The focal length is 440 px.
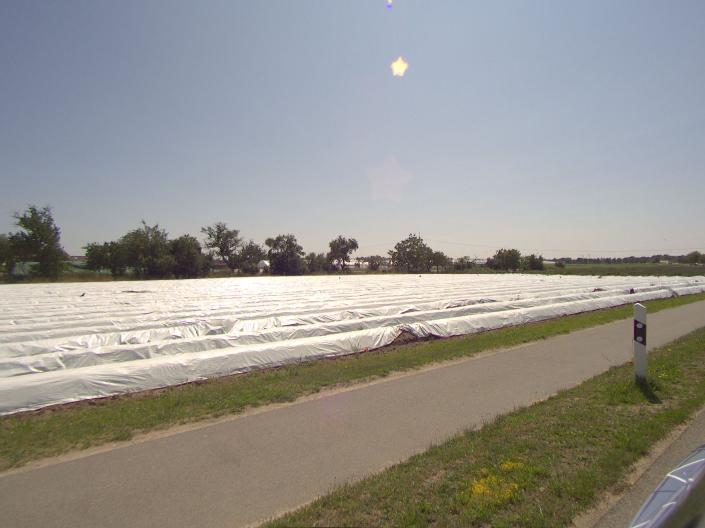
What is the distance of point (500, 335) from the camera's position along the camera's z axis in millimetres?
12407

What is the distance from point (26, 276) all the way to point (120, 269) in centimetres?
1290

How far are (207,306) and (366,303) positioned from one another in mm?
7115

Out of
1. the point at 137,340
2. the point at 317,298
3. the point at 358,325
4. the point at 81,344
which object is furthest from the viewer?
the point at 317,298

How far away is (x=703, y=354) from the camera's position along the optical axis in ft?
25.1

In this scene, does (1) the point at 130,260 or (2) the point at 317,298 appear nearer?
(2) the point at 317,298

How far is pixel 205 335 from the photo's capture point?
10509 mm

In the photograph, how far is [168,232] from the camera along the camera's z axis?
6452 cm

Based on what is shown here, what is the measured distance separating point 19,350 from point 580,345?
502 inches

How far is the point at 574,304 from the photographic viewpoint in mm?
19415

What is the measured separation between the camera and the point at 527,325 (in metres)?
15.3

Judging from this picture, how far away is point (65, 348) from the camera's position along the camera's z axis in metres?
10.2

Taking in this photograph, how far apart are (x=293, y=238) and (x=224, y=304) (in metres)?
57.9

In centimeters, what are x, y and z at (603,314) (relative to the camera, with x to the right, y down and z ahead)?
(941, 182, 1701)

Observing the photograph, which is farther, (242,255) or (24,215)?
(242,255)

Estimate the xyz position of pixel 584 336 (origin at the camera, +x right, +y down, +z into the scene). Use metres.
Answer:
(5.88, 1.78, 11.50)

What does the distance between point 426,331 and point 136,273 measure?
6008 cm

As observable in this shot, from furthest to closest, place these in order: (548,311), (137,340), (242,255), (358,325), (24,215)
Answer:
(242,255) → (24,215) → (548,311) → (358,325) → (137,340)

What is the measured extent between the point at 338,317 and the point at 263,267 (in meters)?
61.3

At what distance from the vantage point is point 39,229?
52059mm

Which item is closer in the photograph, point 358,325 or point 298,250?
point 358,325

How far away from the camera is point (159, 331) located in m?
11.9

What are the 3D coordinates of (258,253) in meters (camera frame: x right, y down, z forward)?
(-15.81, -1.72, 72.65)
